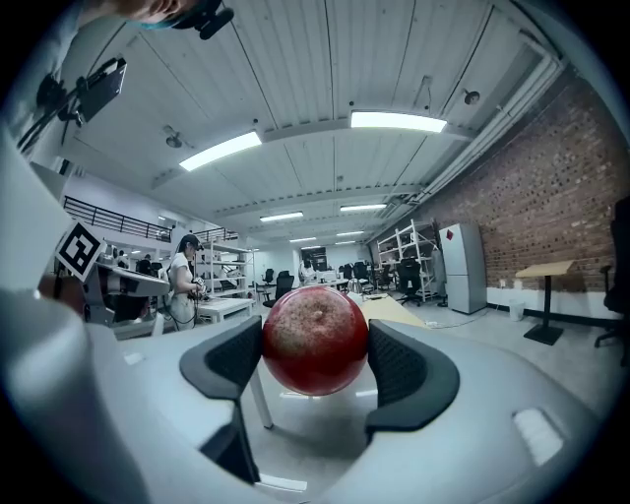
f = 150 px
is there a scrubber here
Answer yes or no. No
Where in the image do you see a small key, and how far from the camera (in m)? I can't tell, because I don't see any small key.
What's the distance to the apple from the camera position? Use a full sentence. The apple lies at roughly 0.07 meters from the camera.
